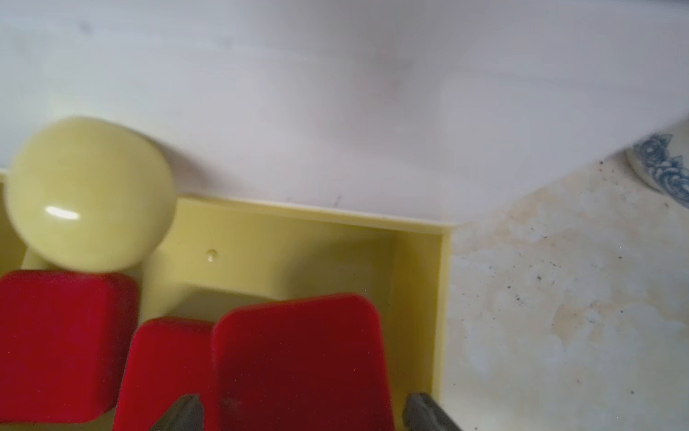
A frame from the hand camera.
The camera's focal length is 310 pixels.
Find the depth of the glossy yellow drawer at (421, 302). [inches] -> Somewhere near 4.8 in.
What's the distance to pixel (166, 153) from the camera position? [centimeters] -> Roughly 6.6 cm.
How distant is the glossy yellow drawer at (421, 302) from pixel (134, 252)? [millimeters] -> approx 99 mm
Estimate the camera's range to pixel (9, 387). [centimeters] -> 10.6 cm from the camera.
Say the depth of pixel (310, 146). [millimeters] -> Somewhere near 63 mm.
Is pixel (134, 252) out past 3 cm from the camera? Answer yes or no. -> Yes.
